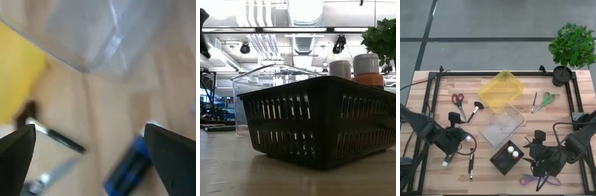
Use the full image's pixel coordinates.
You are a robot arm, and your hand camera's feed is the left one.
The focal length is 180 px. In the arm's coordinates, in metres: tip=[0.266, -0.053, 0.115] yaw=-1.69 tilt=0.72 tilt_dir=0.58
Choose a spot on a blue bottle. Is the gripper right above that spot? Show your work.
Blue bottle: at (130, 166)
Going straight down, the gripper lands at: (135, 130)
Gap right in the picture ~ -0.003 m
Gap up in the picture ~ -0.041 m
Picture right, in the arm's axes = (cos(yaw), sin(yaw)) = (cos(-1.69), sin(-1.69)) = (-0.119, -0.993)
Picture up, in the arm's axes = (-sin(yaw), cos(yaw)) = (0.993, -0.119)
Move = gap right * picture right + gap up * picture up = -0.003 * (-0.119, -0.993) + (-0.041) * (0.993, -0.119) = (-0.040, 0.008) m
Target = tip + move = (0.266, -0.053) + (-0.040, 0.008) = (0.226, -0.045) m
Length of the move = sqrt((-0.040)**2 + 0.008**2) = 0.041 m
Lined up (within 0.02 m)? 0.041 >= 0.02, so no
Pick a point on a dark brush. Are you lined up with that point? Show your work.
Dark brush: at (56, 138)
Going straight down, the gripper lands at: (135, 130)
Gap right in the picture ~ -0.121 m
Gap up in the picture ~ -0.010 m
Picture right, in the arm's axes = (cos(yaw), sin(yaw)) = (cos(-1.69), sin(-1.69)) = (-0.119, -0.993)
Picture up, in the arm's axes = (-sin(yaw), cos(yaw)) = (0.993, -0.119)
Move = gap right * picture right + gap up * picture up = -0.121 * (-0.119, -0.993) + (-0.010) * (0.993, -0.119) = (0.004, 0.121) m
Target = tip + move = (0.266, -0.053) + (0.004, 0.121) = (0.270, 0.068) m
Length of the move = sqrt(0.004**2 + 0.121**2) = 0.121 m
Lined up (within 0.02 m)? 0.121 >= 0.02, so no
